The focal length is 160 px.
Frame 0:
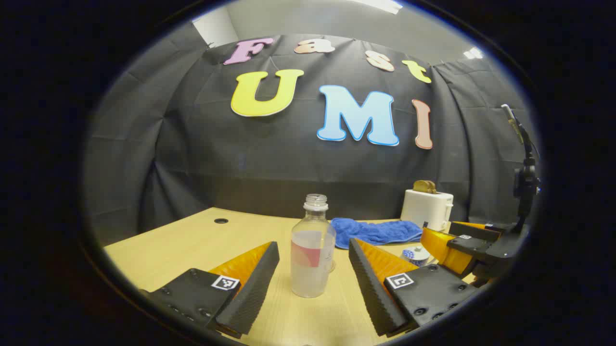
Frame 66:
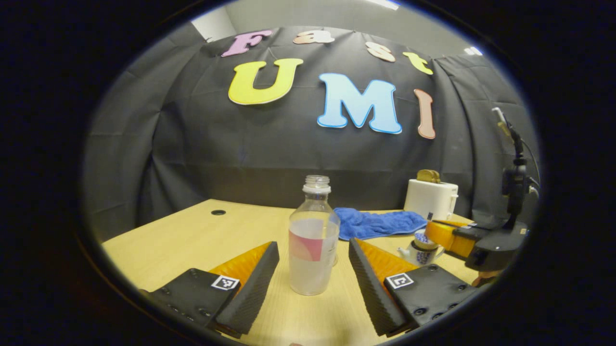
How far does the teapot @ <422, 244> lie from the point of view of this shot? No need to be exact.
Estimated at 0.18 metres.
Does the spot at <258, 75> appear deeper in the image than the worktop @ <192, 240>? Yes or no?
Yes
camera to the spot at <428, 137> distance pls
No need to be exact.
Close to 0.58 metres.
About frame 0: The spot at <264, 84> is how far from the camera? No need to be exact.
0.60 metres from the camera.
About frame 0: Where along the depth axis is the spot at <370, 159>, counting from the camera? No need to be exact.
That's 0.61 metres.
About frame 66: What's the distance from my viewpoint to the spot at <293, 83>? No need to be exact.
It's 0.55 metres away.
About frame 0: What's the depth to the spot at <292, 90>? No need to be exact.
It's about 0.60 metres away.
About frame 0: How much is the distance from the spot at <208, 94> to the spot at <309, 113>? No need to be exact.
0.58 metres or so.
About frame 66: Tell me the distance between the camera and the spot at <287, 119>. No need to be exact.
Close to 0.57 metres.
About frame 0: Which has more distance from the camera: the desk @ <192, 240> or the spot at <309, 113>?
I'd go with the spot at <309, 113>.
